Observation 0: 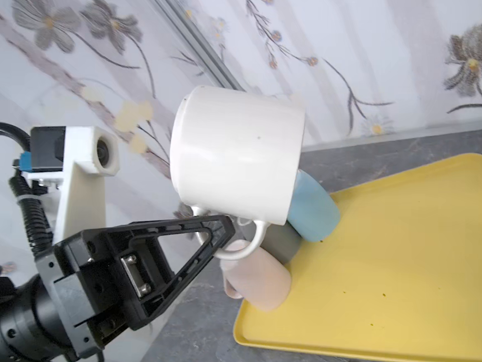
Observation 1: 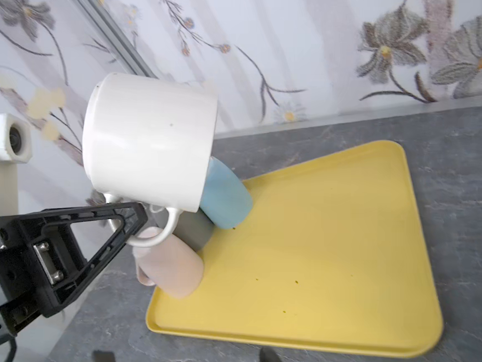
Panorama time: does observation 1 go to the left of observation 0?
no
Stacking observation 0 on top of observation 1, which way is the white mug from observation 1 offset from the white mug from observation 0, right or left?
left
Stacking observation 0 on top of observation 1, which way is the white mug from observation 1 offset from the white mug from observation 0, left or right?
left
